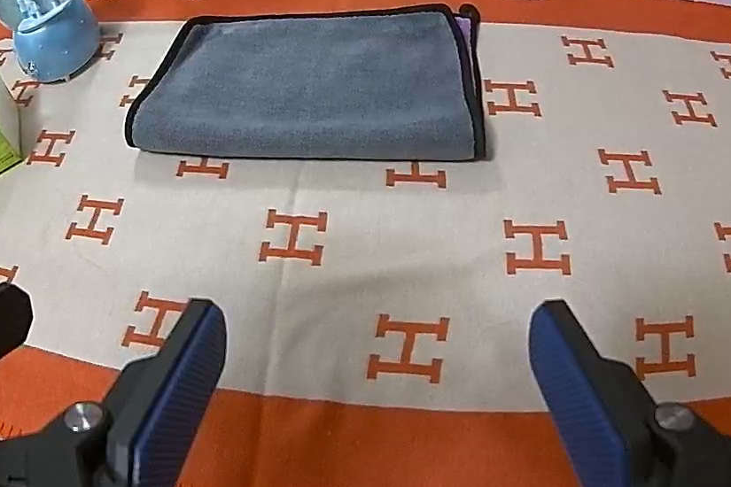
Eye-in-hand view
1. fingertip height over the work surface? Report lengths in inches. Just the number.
8.2
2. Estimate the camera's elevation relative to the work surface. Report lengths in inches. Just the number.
13.1
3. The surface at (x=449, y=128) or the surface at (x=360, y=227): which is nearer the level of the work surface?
surface at (x=360, y=227)
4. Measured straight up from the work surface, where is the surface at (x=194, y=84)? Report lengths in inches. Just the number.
0.6
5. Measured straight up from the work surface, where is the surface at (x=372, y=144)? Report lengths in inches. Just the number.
0.7
